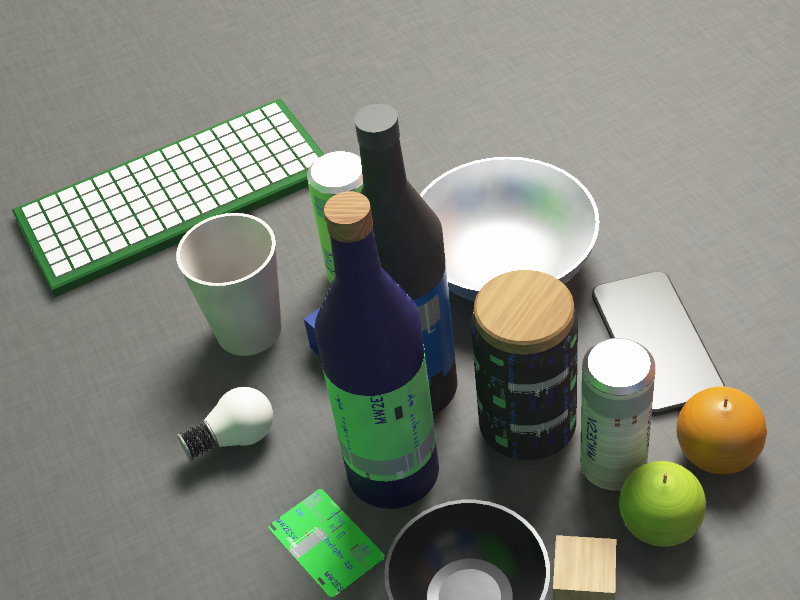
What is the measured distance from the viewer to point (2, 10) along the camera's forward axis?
1.540 metres

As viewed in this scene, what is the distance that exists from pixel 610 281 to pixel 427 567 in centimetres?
33.6

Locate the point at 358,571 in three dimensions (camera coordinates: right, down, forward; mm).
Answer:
(-32, 210, 988)

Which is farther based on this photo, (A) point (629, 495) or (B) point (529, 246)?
(B) point (529, 246)

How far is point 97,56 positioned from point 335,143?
0.333 meters

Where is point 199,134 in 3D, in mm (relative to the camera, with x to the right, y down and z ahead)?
(-208, -172, 1326)

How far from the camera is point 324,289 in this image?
46.79 inches

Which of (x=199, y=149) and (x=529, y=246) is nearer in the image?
(x=529, y=246)

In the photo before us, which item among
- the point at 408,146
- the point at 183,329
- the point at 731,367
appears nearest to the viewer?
the point at 731,367

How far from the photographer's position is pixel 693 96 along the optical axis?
4.325ft

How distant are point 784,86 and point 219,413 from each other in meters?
0.682

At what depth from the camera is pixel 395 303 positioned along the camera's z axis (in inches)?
34.64

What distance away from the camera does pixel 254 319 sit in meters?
1.104

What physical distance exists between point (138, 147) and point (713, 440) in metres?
0.690

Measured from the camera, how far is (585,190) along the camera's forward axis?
1161mm

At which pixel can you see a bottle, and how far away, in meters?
(374,366), 0.887 meters

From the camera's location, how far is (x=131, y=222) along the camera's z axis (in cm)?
124.8

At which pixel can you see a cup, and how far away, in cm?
(229, 258), 114.0 cm

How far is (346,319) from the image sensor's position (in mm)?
873
